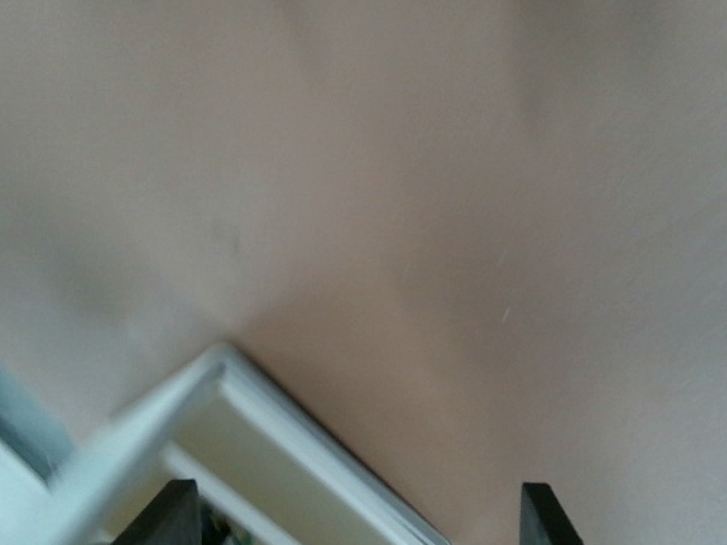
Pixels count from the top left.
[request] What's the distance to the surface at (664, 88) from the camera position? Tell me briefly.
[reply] Depth: 7.8 inches.
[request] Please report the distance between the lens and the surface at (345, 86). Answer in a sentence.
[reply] The surface at (345, 86) sits about 10.1 inches away.
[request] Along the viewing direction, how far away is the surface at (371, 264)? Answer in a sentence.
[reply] Its depth is about 12.4 inches.
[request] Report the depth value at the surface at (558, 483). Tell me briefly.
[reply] About 14.2 inches from the camera.
